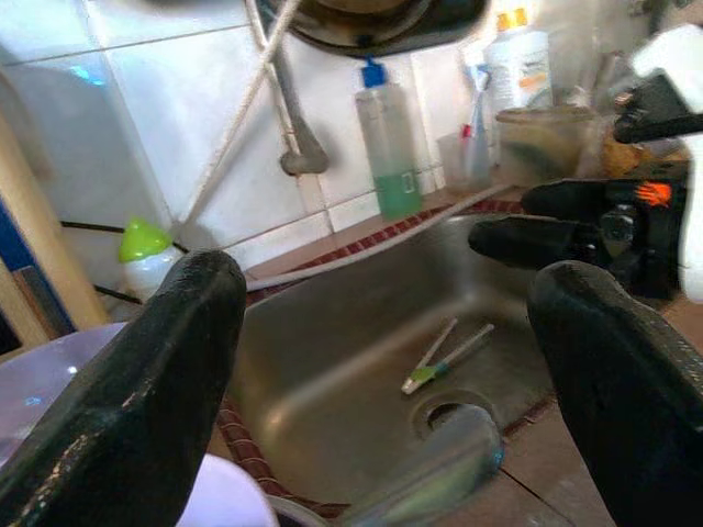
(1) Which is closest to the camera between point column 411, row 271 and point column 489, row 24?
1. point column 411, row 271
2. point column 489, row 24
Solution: 1.
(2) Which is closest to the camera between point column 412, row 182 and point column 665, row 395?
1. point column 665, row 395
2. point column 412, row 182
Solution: 1.
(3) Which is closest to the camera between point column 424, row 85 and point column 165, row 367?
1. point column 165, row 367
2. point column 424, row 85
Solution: 1.
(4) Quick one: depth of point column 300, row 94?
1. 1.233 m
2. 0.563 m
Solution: 2.
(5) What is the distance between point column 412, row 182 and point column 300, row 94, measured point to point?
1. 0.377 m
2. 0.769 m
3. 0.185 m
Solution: 3.
